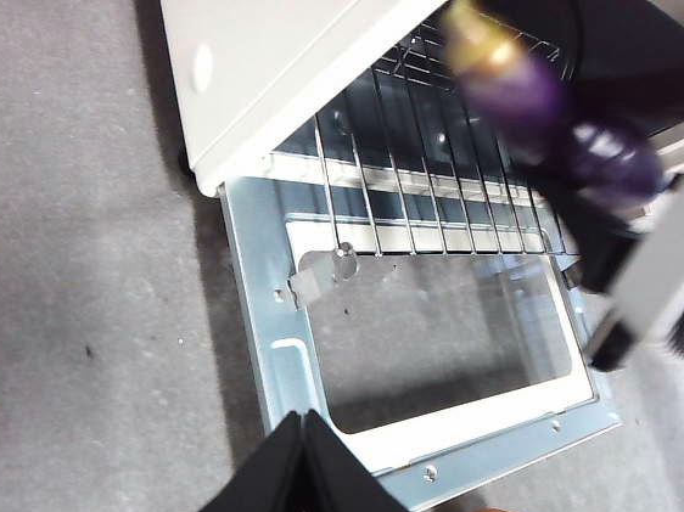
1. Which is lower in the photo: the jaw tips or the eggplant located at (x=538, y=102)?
In the photo, the jaw tips appear lower than the eggplant located at (x=538, y=102).
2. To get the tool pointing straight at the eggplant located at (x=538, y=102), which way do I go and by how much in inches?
Adjust 4.3 in right and 2.5 in up.
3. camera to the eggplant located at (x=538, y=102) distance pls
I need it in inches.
Close to 10.2 in.
